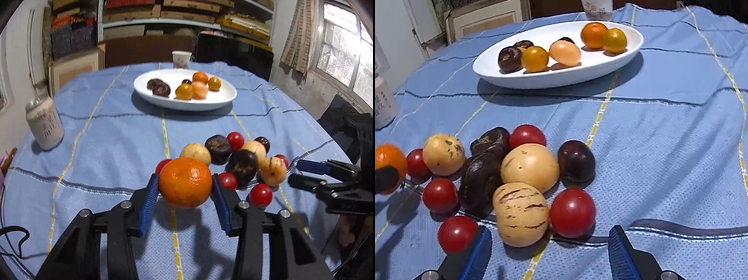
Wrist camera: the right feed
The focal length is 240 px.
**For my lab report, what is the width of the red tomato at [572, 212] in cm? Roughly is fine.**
Approximately 3 cm.

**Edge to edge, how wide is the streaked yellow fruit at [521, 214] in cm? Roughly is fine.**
Approximately 3 cm.

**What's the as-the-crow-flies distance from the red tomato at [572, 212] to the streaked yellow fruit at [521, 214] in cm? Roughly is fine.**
Approximately 3 cm.

